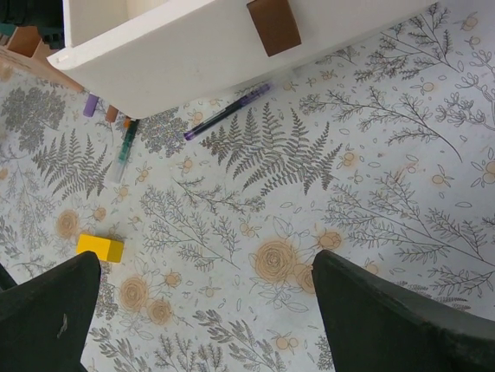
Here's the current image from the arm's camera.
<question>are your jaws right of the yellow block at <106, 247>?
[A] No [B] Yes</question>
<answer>B</answer>
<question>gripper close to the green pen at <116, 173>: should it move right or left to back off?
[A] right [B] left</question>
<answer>A</answer>
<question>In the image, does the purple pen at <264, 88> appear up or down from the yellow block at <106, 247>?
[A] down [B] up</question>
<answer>B</answer>
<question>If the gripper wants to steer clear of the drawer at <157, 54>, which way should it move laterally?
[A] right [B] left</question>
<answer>A</answer>
